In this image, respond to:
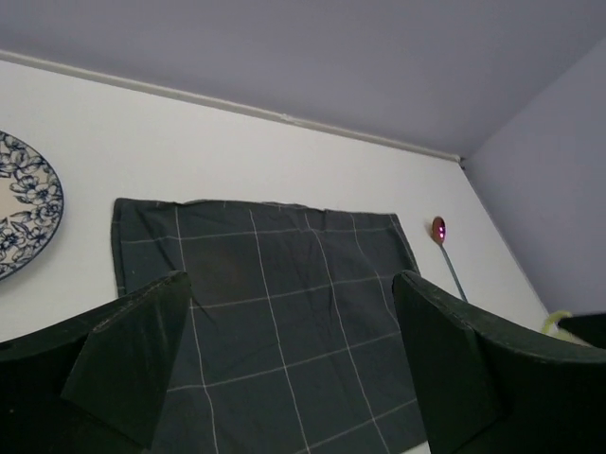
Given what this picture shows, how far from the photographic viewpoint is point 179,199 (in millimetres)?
495

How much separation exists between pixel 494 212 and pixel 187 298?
94.5 centimetres

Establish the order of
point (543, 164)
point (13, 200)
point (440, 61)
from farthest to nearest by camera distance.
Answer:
1. point (543, 164)
2. point (440, 61)
3. point (13, 200)

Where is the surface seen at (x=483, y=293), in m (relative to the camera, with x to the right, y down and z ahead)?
(0.334, 0.115, 0.693)

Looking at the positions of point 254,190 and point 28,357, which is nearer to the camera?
point 28,357

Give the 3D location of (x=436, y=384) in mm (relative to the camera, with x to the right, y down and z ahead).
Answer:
(36, 42, 101)

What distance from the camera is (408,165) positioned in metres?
0.83

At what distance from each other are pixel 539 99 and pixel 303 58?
58.4cm

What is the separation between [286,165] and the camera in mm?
636

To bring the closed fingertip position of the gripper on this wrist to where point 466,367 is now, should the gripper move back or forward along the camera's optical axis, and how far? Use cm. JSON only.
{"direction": "back", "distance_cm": 6.8}

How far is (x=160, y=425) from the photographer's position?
33.9 centimetres

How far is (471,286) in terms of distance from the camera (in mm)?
687

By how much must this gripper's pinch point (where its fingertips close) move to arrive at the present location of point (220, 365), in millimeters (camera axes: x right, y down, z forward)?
(-86, 127, 248)

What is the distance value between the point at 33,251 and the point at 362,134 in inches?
25.47

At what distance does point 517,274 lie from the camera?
0.79 metres

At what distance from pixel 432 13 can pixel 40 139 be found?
2.044 ft

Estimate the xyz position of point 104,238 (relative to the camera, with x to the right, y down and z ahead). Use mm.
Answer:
(-229, 7, 419)

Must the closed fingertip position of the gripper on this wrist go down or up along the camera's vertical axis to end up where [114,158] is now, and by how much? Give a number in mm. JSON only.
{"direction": "up", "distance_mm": 114}

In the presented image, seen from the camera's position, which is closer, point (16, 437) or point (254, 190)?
point (16, 437)

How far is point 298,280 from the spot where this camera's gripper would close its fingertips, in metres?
0.35

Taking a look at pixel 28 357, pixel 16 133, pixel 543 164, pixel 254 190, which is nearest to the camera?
pixel 28 357

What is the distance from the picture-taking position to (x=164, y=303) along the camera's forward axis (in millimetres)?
122

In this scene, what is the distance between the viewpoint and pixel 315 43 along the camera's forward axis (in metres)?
0.62

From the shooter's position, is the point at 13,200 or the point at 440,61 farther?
the point at 440,61

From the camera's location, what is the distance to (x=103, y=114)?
51.7cm

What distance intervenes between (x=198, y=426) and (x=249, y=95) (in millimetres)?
544

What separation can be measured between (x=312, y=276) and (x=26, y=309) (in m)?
0.32
